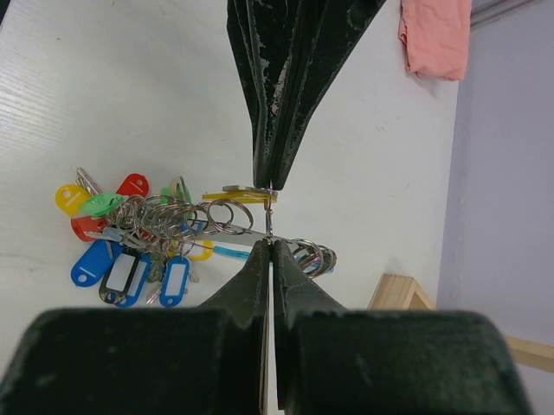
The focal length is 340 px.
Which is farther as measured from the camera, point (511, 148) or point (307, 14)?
point (511, 148)

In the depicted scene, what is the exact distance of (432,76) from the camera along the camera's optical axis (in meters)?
0.59

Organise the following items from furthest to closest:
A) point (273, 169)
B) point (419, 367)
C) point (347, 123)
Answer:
point (347, 123) → point (273, 169) → point (419, 367)

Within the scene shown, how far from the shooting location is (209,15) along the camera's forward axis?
0.34 m

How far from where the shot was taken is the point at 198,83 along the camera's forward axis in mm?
334

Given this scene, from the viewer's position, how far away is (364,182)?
1.642 feet

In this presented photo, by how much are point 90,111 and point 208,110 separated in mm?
108

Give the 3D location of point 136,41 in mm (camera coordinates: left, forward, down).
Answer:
(124, 297, -148)

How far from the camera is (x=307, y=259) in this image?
0.521 ft

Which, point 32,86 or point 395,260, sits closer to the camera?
point 32,86

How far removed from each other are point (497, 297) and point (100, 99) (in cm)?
65.6

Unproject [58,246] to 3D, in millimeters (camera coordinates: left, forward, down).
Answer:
(167, 256, 29)

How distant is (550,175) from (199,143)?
23.24 inches

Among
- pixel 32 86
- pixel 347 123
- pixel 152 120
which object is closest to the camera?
pixel 32 86

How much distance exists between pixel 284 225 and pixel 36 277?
0.796 feet

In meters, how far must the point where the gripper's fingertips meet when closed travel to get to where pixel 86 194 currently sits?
0.19

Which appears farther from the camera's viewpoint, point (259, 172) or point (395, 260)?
point (395, 260)

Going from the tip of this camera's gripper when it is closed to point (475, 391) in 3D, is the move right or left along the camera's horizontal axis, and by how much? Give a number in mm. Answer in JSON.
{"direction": "right", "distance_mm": 19}

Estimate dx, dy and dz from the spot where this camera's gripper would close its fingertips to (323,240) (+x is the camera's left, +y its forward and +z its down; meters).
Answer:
(-0.062, 0.291, 0.025)

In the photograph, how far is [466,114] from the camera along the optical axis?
709 millimetres

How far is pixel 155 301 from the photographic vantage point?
0.988ft

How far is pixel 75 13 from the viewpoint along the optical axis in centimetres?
26.8

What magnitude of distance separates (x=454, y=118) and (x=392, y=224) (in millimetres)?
319

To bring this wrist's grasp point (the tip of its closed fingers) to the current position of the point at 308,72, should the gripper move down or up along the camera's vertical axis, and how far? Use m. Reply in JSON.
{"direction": "up", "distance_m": 0.061}

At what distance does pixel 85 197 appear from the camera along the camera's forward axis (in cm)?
26.5

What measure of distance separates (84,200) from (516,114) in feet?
2.40

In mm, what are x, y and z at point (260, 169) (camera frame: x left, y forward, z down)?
(7, 139, -16)
